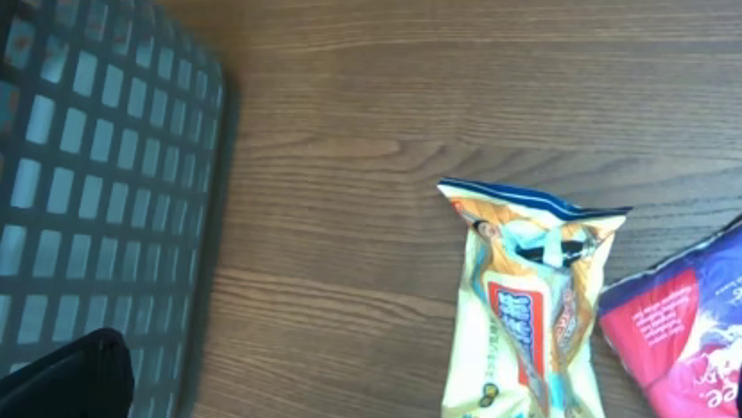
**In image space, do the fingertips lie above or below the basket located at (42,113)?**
below

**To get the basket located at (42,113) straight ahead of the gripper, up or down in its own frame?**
down

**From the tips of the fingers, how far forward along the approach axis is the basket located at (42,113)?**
227 mm

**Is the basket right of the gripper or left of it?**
left

